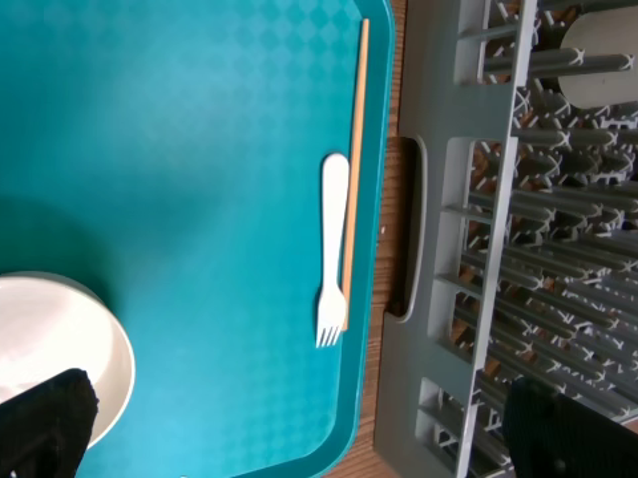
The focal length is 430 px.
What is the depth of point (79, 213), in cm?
26.6
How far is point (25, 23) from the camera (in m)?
0.232
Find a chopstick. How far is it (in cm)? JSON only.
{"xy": [366, 21], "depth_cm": 30.4}
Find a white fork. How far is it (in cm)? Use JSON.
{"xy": [335, 165], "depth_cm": 31.9}
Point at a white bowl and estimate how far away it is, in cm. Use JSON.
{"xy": [8, 331], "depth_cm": 26.4}
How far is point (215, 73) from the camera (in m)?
0.278
